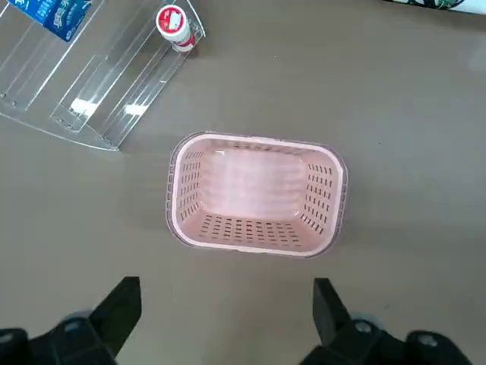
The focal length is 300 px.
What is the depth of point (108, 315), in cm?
10.9
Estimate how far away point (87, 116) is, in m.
0.64
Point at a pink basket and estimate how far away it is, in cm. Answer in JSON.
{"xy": [248, 194], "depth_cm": 66.6}
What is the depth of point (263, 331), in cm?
71.6
